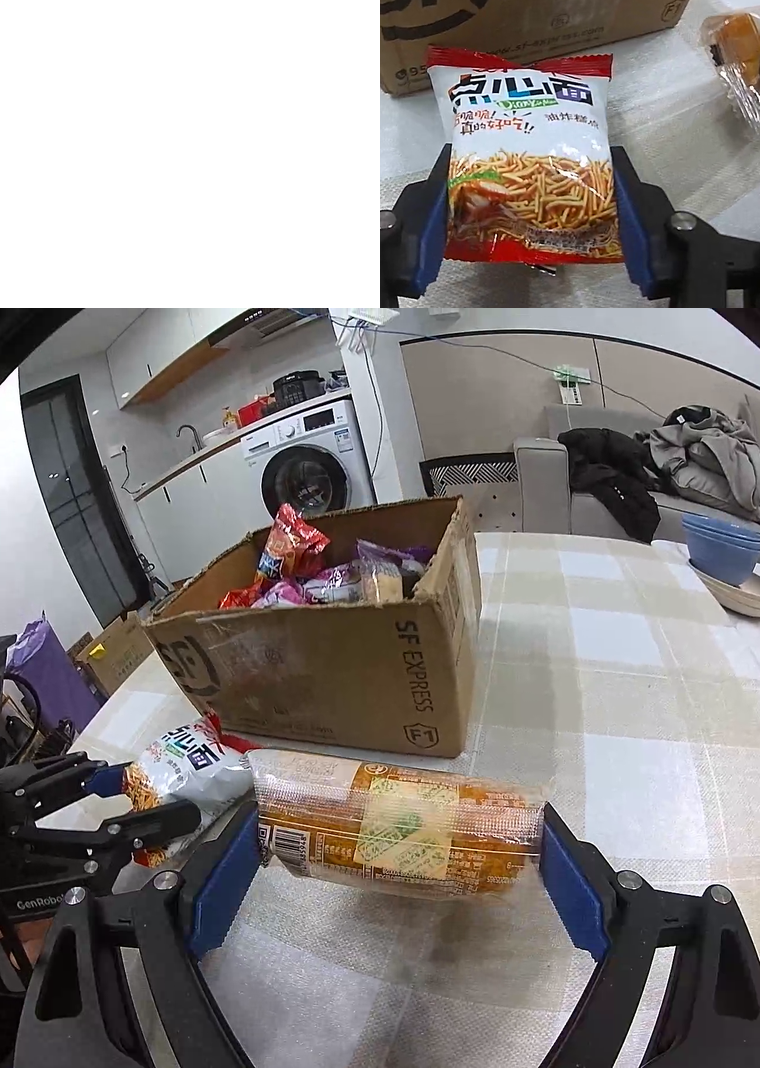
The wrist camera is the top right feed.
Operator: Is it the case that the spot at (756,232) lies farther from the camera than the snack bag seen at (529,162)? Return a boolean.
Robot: True
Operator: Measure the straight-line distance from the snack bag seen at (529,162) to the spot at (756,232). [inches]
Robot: 5.9 in.
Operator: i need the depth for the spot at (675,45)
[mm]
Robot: 245 mm.
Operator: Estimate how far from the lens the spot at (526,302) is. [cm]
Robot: 14.5 cm.
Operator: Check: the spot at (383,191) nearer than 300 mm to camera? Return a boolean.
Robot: True
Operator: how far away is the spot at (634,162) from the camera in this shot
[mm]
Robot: 190 mm.
